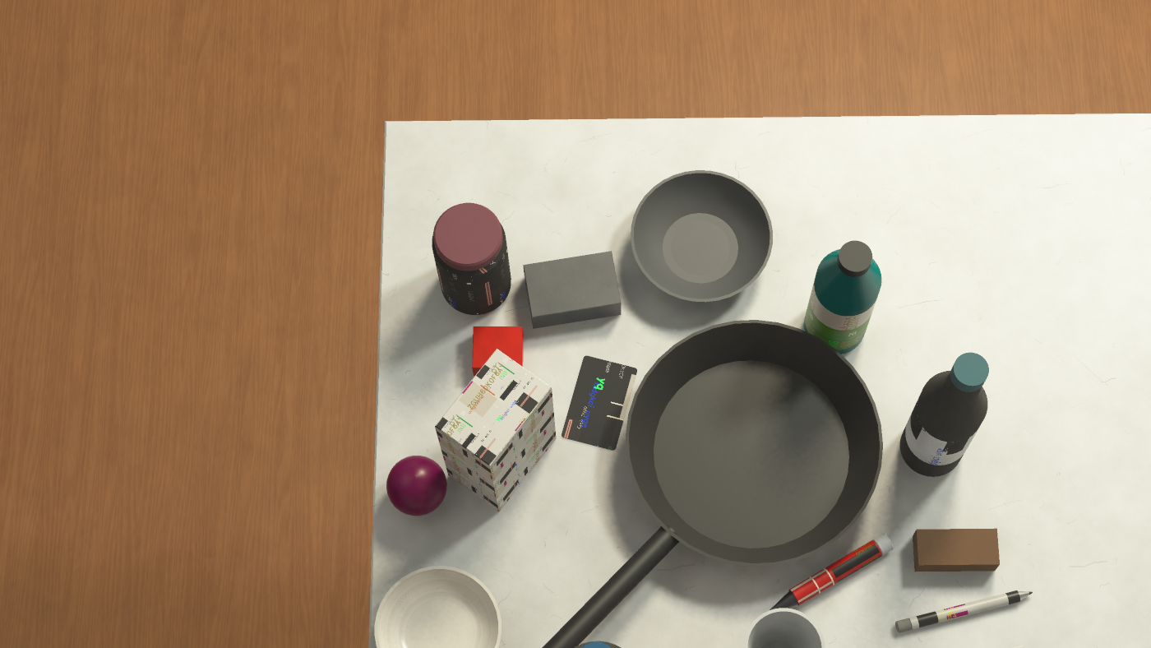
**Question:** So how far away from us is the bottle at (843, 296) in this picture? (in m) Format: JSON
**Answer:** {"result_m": 1.86}

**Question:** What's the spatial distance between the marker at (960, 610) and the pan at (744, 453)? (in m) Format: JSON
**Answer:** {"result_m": 0.25}

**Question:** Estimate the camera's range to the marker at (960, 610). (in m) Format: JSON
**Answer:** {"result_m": 1.89}

